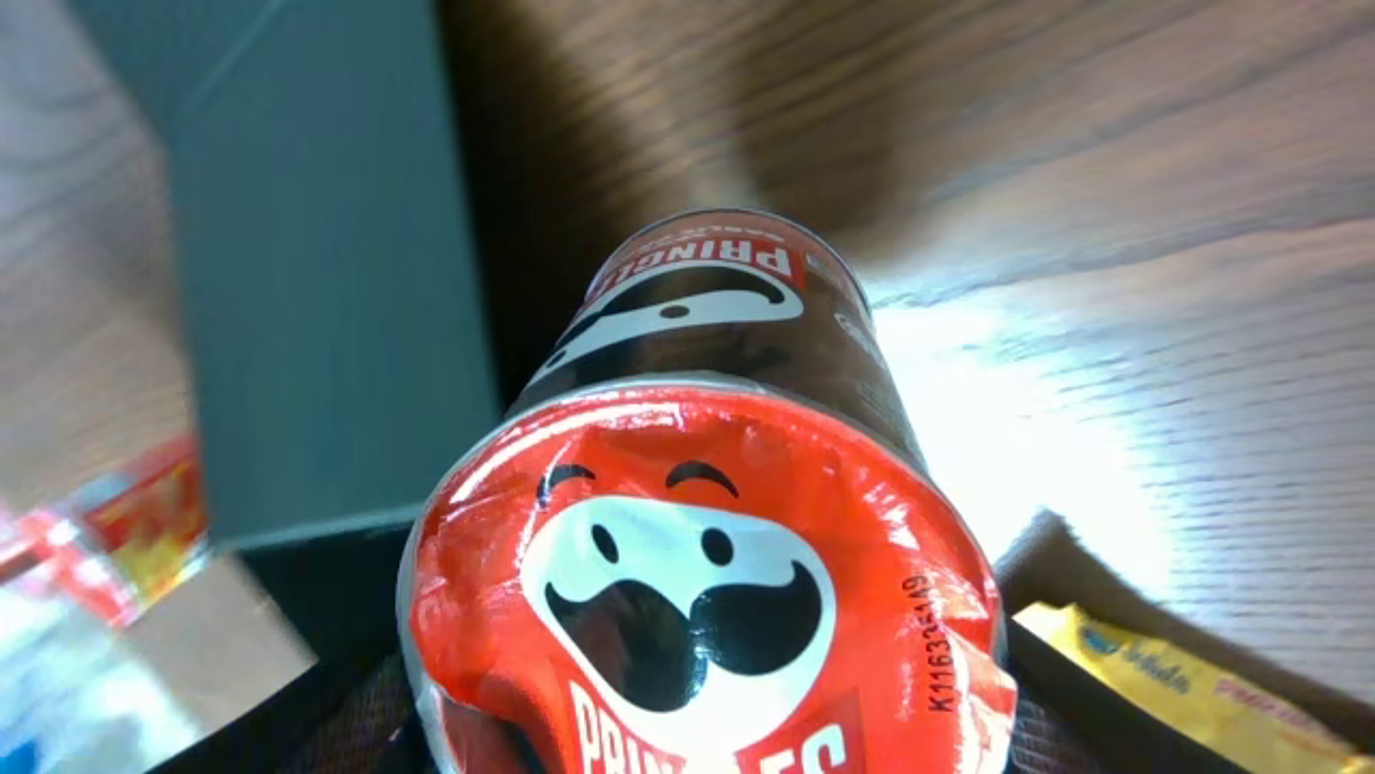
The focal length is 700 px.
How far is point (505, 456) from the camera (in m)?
0.073
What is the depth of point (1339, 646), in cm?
18.3
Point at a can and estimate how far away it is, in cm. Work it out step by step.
Pixel: (699, 600)
Edge pixels: (437, 492), (937, 492)
Apparent span = 937 - 437 = 500 px
True span ~ 5.2 cm
Distance from the camera = focal length * true span / apparent span = 700 * 5.2 / 500 = 7.3 cm
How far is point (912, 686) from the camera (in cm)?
7.0
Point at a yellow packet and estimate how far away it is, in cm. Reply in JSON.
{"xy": [1199, 699], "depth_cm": 19.7}
